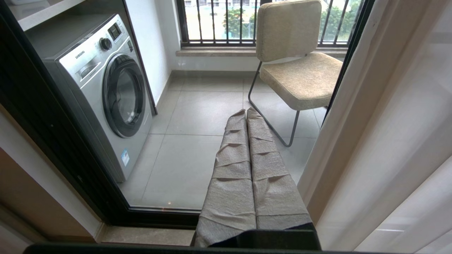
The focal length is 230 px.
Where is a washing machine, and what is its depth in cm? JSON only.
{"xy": [82, 43], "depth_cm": 97.5}
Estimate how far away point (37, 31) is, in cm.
103.8
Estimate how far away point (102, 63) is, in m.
1.074
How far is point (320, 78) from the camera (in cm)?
149.3
